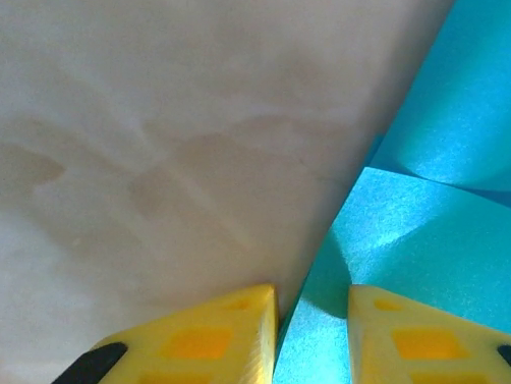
- What horizontal-and-vertical displacement aligns the gripper with the partly teal paper sheet near (428, 240) (m)? Number only. Count right and down as positive.
= 0.027, -0.014
- how far do I still have to push forward to be even with the partly teal paper sheet near (428, 240)
Report lengths in m. Number only.
= 0.006
